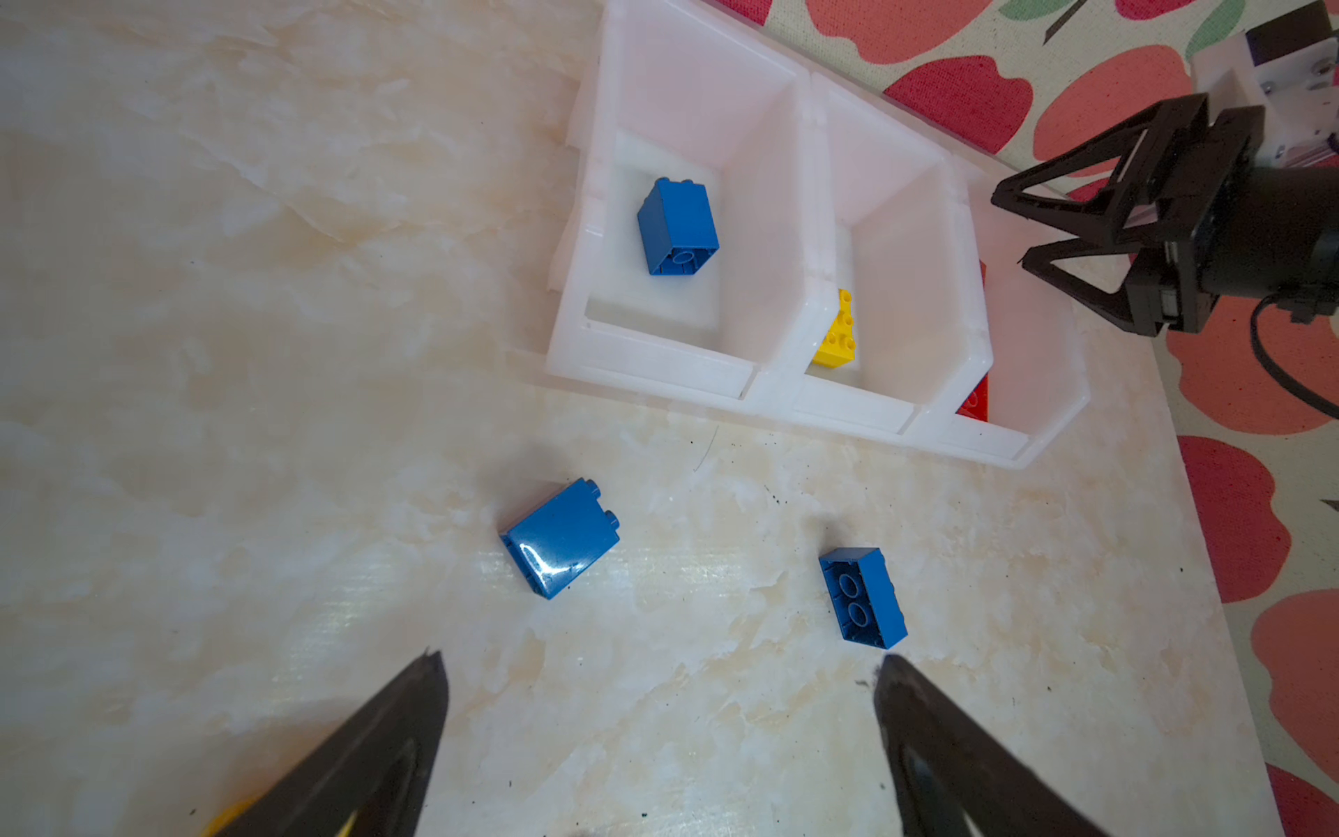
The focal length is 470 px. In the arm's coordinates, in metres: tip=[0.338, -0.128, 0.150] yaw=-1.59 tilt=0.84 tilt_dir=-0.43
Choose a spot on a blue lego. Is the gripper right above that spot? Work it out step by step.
Blue lego: at (565, 533)
Going straight down, the gripper lands at: (533, 613)
Offset right in the image ~ 0.005 m
Offset up in the image ~ 0.032 m
Image right, in the arm's axes = (cos(yaw), sin(yaw)) = (cos(-1.59), sin(-1.59)) = (-0.019, -1.000)
Image up, in the arm's axes = (-sin(yaw), cos(yaw)) = (1.000, -0.019)
Move = offset right * image right + offset up * image up = 0.005 * (-0.019, -1.000) + 0.032 * (1.000, -0.019) = (0.032, -0.006) m
Target = tip + move = (0.338, -0.128) + (0.032, -0.006) = (0.370, -0.134) m
Length of the move = sqrt(0.032**2 + (-0.006)**2) = 0.033 m
Lined up (within 0.02 m)? 0.033 >= 0.02, so no
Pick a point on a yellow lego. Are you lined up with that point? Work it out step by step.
Yellow lego: at (834, 356)
Going straight down, the gripper lands at: (533, 613)
Offset right in the image ~ 0.182 m
Offset up in the image ~ 0.142 m
Image right, in the arm's axes = (cos(yaw), sin(yaw)) = (cos(-1.59), sin(-1.59)) = (-0.019, -1.000)
Image up, in the arm's axes = (-sin(yaw), cos(yaw)) = (1.000, -0.019)
Move = offset right * image right + offset up * image up = 0.182 * (-0.019, -1.000) + 0.142 * (1.000, -0.019) = (0.139, -0.185) m
Target = tip + move = (0.338, -0.128) + (0.139, -0.185) = (0.477, -0.313) m
Length of the move = sqrt(0.139**2 + (-0.185)**2) = 0.231 m
Lined up (within 0.02 m)? 0.231 >= 0.02, so no
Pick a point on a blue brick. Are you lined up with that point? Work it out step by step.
Blue brick: at (862, 594)
Going straight down, the gripper lands at: (533, 613)
Offset right in the image ~ 0.187 m
Offset up in the image ~ 0.003 m
Image right, in the arm's axes = (cos(yaw), sin(yaw)) = (cos(-1.59), sin(-1.59)) = (-0.019, -1.000)
Image up, in the arm's axes = (-sin(yaw), cos(yaw)) = (1.000, -0.019)
Move = offset right * image right + offset up * image up = 0.187 * (-0.019, -1.000) + 0.003 * (1.000, -0.019) = (-0.001, -0.187) m
Target = tip + move = (0.338, -0.128) + (-0.001, -0.187) = (0.337, -0.315) m
Length of the move = sqrt((-0.001)**2 + (-0.187)**2) = 0.187 m
Lined up (within 0.02 m)? 0.187 >= 0.02, so no
